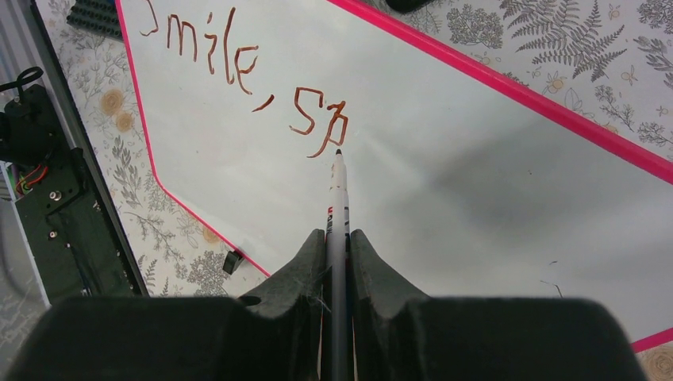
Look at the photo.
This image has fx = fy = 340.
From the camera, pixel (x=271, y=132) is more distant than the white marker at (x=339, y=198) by 3.8 in.
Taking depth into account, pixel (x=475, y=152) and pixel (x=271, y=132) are 5.6 in apart.
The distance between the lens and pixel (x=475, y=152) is 6.8 in.
